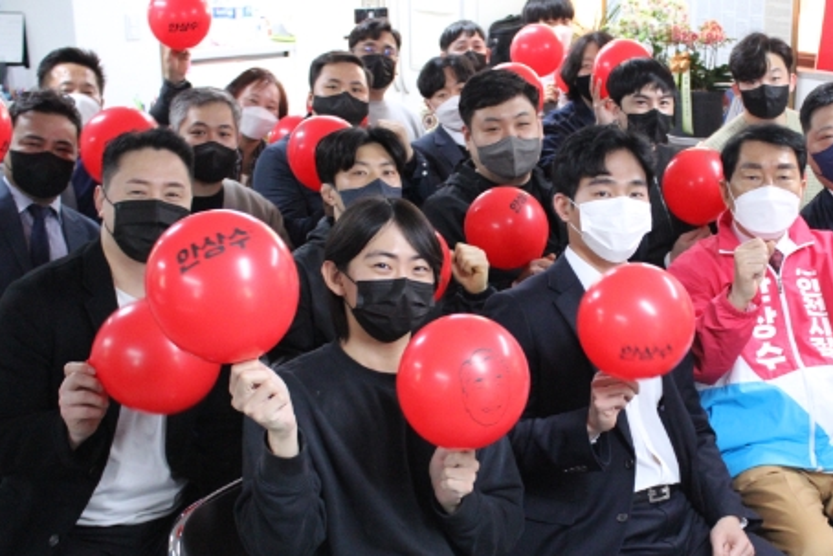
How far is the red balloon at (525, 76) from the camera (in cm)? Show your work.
Edge pixels: (495, 66), (543, 108)
Physical span ≈ 27.8 cm
Span in pixels = √((543 − 495)² + (108 − 66)²) = 64 px
Focal length ≈ 950 px
Depth = focal length × physical span ÷ span in pixels = 950 × 27.8 ÷ 64 = 412.7 cm
